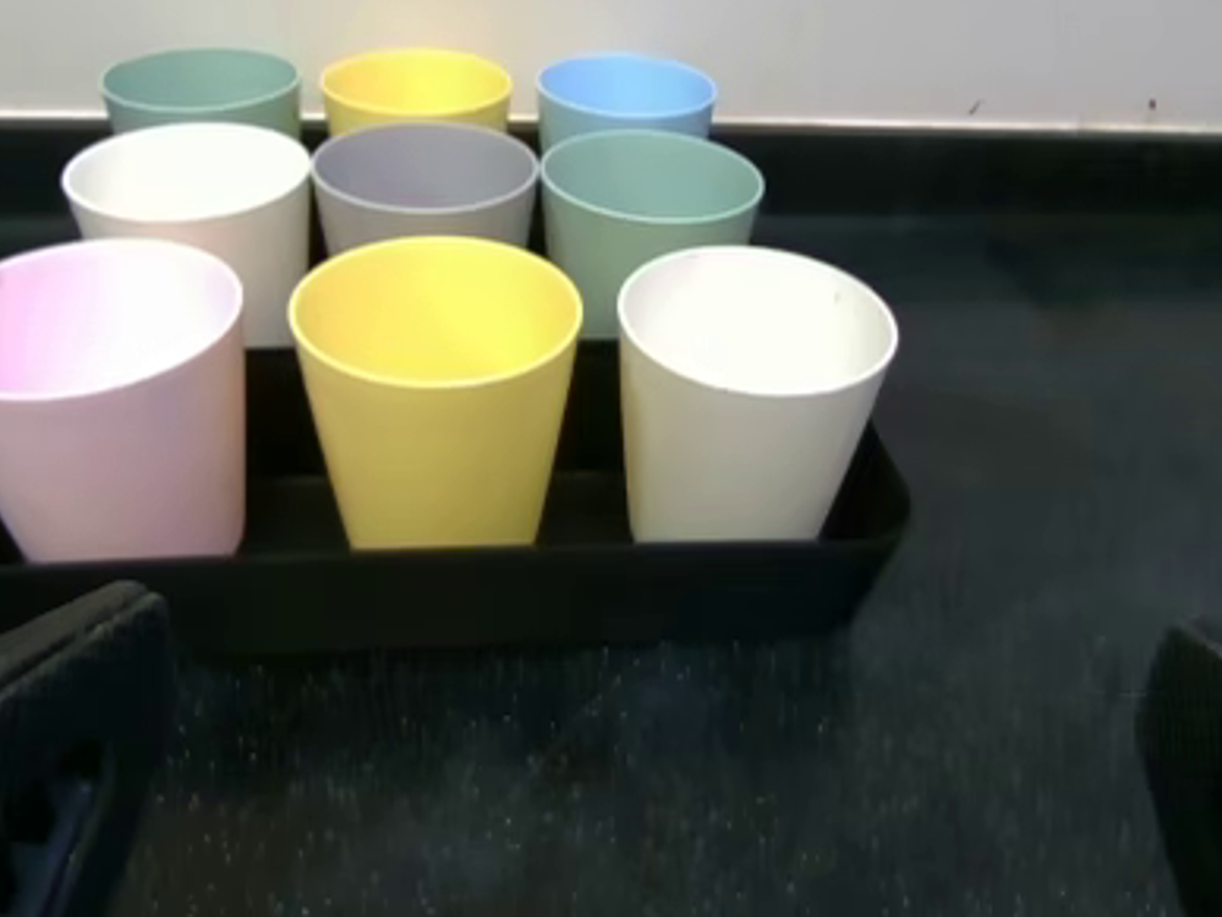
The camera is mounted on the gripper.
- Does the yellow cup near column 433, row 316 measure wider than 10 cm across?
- no
